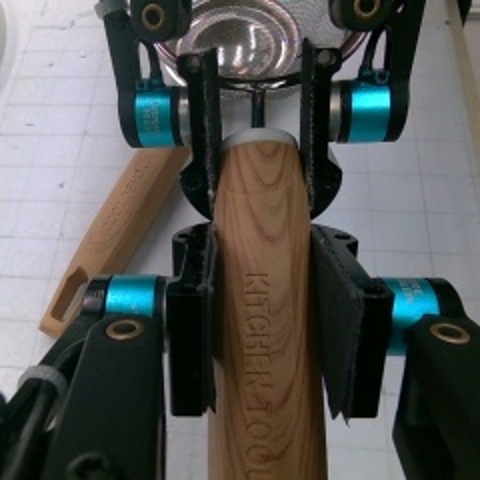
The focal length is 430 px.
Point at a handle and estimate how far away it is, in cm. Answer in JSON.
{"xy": [149, 177], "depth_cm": 19.0}
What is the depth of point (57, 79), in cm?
24.1
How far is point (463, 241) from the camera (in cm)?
18.7
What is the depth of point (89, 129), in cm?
22.6
